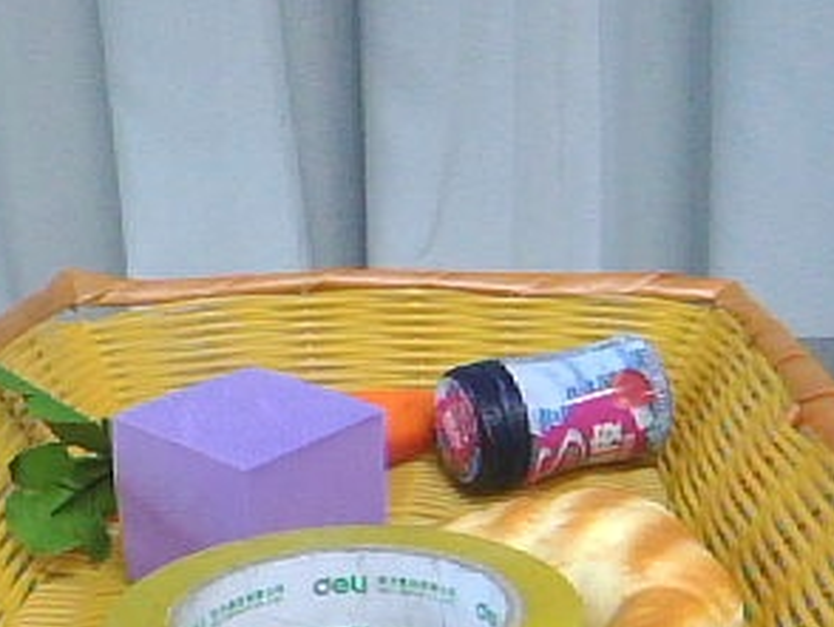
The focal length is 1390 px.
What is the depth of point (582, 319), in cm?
54.7
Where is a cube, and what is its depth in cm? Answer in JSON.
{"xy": [253, 452], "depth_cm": 39.4}
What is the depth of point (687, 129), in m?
0.694
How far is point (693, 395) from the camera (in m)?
0.524
